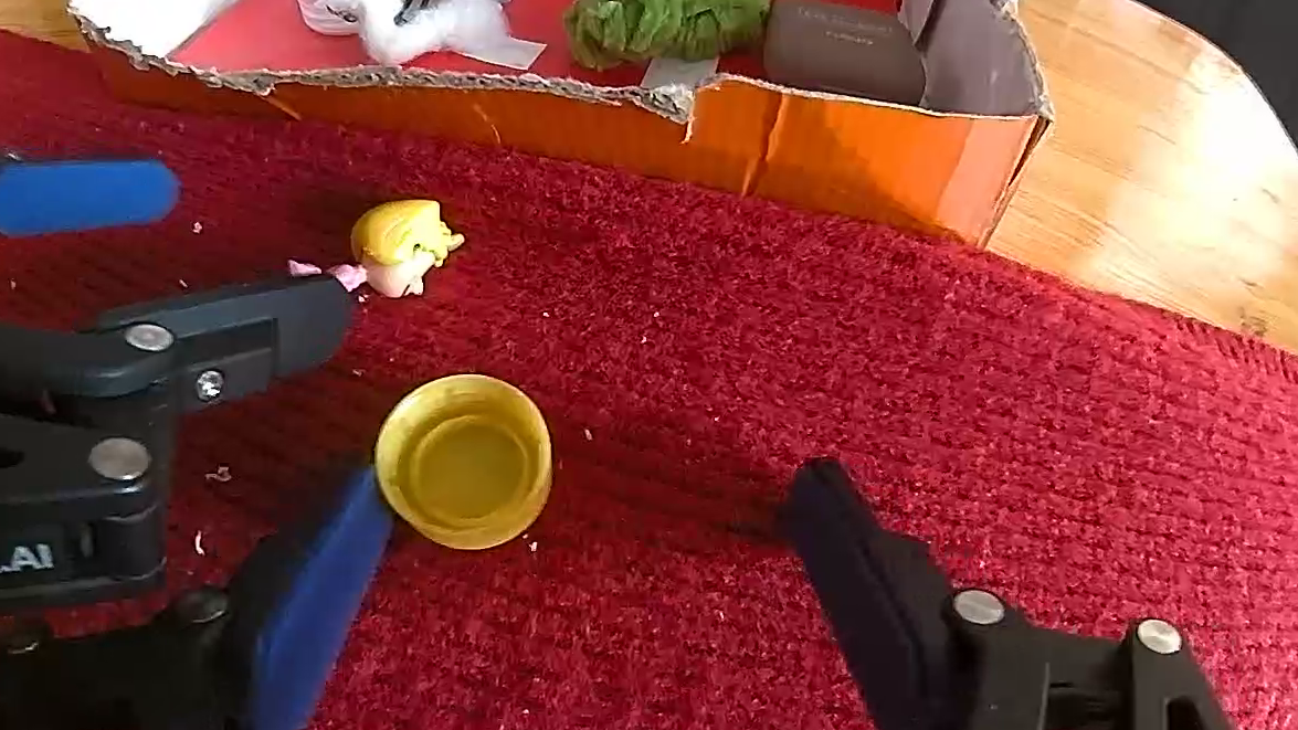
> Given the figurine located at (403, 240) and the yellow lid, return the one closer to the camera. Answer in a sentence.
Of the figurine located at (403, 240) and the yellow lid, the one in front from the camera's view is the yellow lid.
> Can you estimate how wide the yellow lid actually is? Answer in a sentence.
For the yellow lid, the width is 30 mm.
> How far should the jaws open to grab the figurine located at (403, 240)? Answer in a sentence.
The width across the figurine located at (403, 240) works out to 20 mm.
